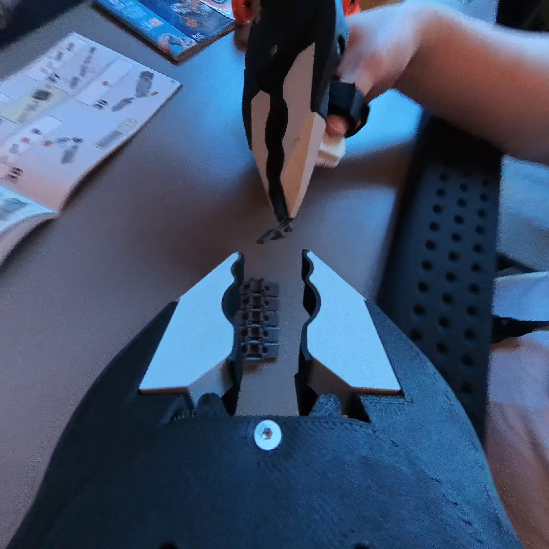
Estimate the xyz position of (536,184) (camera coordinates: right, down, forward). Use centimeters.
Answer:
(147.1, -50.3, 129.2)

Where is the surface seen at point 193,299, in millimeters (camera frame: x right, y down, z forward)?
(-34, 10, 95)

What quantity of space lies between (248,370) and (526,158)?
1.236ft

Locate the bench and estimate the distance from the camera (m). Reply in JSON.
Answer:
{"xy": [148, 267], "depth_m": 0.184}

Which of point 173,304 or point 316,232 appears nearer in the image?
point 173,304

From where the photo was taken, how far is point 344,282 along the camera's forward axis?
0.104m

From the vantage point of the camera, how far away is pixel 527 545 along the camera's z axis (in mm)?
186

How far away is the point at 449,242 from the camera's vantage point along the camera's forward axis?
211 millimetres

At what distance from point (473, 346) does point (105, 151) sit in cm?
35.0

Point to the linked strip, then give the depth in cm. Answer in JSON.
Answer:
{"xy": [260, 319], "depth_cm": 18.1}

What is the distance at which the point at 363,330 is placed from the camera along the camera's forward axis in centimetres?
8.0

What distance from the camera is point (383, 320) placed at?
0.084m

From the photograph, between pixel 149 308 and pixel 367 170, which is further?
pixel 367 170

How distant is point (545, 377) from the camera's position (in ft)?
0.656

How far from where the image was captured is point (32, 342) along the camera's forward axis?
0.155m

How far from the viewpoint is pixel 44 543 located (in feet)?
0.123

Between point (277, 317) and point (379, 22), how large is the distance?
9.26 inches

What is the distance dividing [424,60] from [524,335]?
0.880 feet

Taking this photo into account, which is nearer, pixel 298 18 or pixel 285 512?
pixel 285 512
